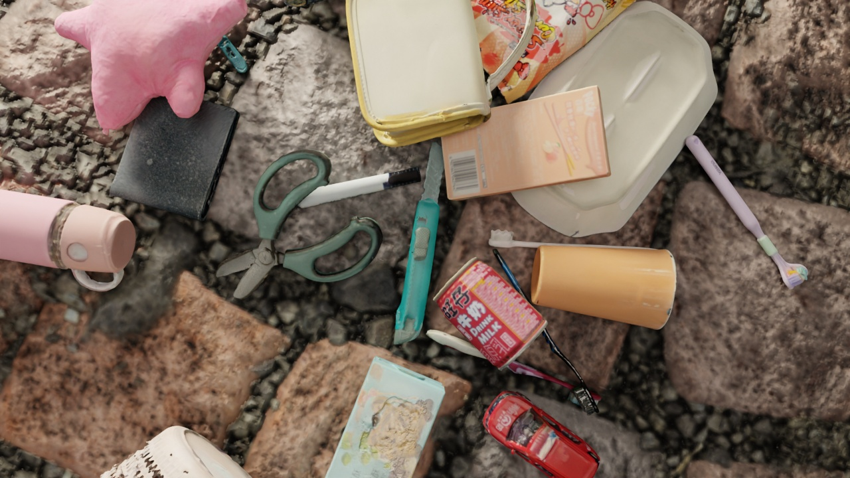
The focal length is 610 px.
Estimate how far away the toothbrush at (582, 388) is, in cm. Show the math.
Opposite edges: (493, 252), (598, 409)
Real size across the view: about 18.8 cm
Size in the image = sqrt((598 - 493)^2 + (409 - 252)^2) = 189 px
Depth = focal length * real size / size in the image = 610 * 18.8 / 189 = 60.7 cm
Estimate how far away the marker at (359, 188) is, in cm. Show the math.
Opposite edges: (301, 200), (420, 173)
Real size across the view: about 12.3 cm
Size in the image = sqrt((420 - 301)^2 + (200 - 173)^2) = 122 px
Depth = focal length * real size / size in the image = 610 * 12.3 / 122 = 61.5 cm
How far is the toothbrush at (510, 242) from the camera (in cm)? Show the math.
Opposite edges: (493, 247), (656, 249)
Real size across the view: about 16.6 cm
Size in the image = sqrt((656 - 493)^2 + (249 - 247)^2) = 163 px
Depth = focal length * real size / size in the image = 610 * 16.6 / 163 = 62.1 cm
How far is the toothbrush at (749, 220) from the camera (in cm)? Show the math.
Opposite edges: (685, 142), (801, 283)
Real size across the view: about 18.7 cm
Size in the image = sqrt((801 - 685)^2 + (283 - 142)^2) = 183 px
Depth = focal length * real size / size in the image = 610 * 18.7 / 183 = 62.3 cm
